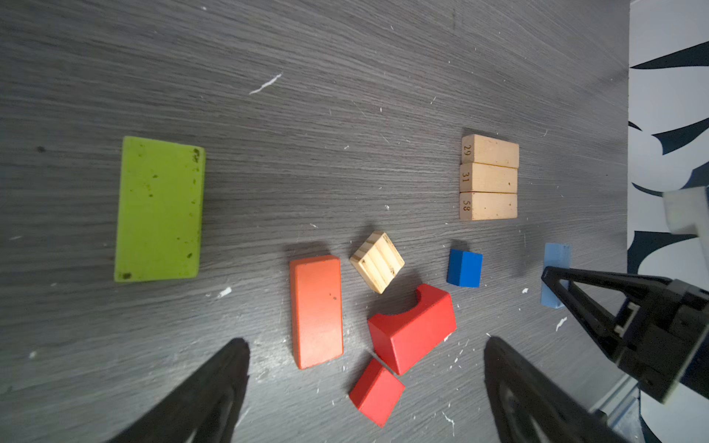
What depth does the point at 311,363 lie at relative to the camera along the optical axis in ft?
0.488

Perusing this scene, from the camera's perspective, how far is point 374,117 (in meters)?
0.188

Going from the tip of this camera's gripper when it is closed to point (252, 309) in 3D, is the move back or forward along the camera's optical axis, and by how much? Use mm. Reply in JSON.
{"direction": "forward", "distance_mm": 53}

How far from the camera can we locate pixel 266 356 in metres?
0.151

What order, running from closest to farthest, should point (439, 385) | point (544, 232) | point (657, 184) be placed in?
1. point (439, 385)
2. point (544, 232)
3. point (657, 184)

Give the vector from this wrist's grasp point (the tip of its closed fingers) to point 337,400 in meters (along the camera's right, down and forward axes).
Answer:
(-0.018, 0.074, 0.081)

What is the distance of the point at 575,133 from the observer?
1.211 ft

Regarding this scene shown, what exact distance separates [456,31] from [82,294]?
12.38 inches

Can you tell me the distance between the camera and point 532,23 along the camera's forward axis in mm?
304

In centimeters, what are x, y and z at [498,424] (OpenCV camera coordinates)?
(4.7, 6.9, 8.5)

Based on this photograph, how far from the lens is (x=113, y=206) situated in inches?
4.57

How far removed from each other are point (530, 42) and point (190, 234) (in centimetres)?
39.7

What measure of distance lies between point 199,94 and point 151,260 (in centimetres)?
8.3

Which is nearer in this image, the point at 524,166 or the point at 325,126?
the point at 325,126

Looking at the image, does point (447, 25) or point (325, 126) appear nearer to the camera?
point (325, 126)

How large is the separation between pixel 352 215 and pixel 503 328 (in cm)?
22.5

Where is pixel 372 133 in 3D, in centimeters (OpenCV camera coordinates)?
(0.7, -5.5, 18.8)

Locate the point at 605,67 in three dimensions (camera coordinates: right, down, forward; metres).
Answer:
(0.423, -0.235, 0.431)

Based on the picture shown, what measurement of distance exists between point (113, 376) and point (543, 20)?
506 mm

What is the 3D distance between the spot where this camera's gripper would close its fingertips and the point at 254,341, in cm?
8.6

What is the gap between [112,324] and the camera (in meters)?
0.117

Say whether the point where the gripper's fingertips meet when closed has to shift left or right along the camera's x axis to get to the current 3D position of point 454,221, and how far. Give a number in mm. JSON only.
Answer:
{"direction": "right", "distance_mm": 87}

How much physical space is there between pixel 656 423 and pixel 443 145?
0.763 meters

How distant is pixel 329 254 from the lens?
171mm

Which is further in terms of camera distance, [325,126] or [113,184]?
[325,126]

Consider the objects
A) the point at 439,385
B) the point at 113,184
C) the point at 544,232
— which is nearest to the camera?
the point at 113,184

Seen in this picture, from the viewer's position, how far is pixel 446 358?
0.232 m
